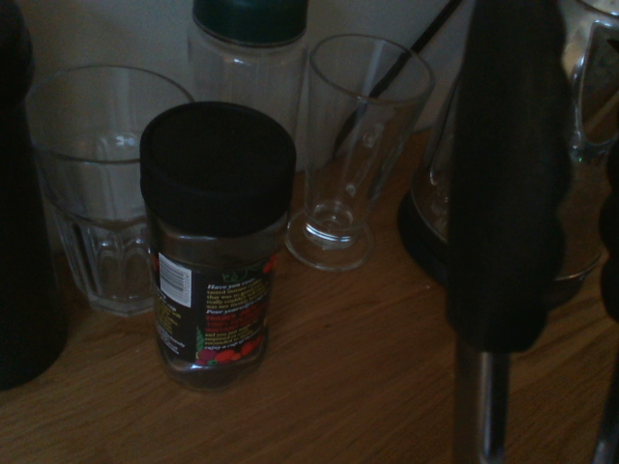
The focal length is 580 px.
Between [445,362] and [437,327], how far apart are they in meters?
0.03

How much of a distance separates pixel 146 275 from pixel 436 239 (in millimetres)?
228

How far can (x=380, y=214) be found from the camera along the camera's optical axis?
20.23 inches

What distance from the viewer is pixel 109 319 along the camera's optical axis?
38.4 centimetres

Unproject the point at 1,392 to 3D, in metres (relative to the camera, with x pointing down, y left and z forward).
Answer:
(0.095, 0.176, 0.336)

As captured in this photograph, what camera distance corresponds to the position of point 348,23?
0.45m

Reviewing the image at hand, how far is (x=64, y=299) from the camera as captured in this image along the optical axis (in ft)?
1.27

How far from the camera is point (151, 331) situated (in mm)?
384

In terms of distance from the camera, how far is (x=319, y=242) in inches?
18.65

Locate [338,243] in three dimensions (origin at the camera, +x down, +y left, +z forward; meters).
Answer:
(0.013, -0.022, 0.471)

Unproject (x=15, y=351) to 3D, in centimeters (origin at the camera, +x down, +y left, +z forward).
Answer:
(6.7, 15.7, 31.5)

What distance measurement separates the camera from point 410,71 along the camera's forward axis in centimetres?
40.7

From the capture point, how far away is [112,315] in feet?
1.27

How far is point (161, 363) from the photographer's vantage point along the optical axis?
0.36 m
